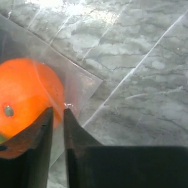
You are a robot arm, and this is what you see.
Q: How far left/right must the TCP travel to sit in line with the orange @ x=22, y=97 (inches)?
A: 1 inch to the left or so.
